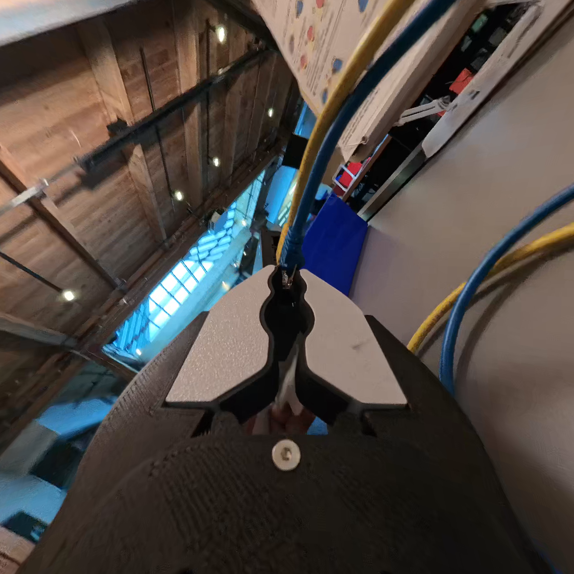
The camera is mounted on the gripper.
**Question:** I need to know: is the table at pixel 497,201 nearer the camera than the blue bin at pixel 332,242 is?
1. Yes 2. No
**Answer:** 1

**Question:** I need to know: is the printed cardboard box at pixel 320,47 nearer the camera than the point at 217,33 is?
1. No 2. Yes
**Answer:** 2

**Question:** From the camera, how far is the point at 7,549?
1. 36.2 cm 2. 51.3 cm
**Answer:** 2

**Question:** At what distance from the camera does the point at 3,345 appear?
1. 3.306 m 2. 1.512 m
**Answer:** 1

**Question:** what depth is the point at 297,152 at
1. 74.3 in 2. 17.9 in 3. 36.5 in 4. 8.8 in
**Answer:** 1

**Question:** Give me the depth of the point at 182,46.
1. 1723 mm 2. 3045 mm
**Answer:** 2

